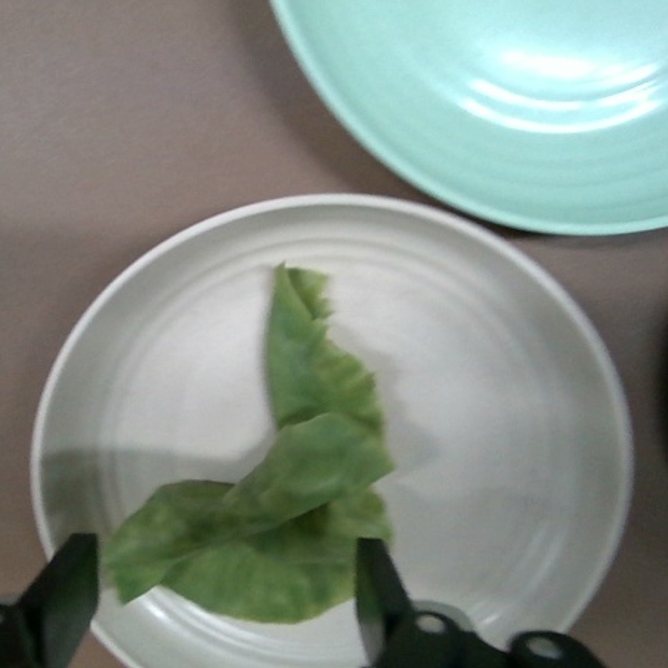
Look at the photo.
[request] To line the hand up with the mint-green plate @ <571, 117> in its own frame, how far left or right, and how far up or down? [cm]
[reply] 10.5 cm right / 13.6 cm up
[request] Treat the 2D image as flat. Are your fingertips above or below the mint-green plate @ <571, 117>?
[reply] Below
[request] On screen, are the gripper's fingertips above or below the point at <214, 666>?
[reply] Above
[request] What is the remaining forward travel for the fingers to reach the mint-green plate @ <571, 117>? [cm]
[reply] Approximately 2.2 cm
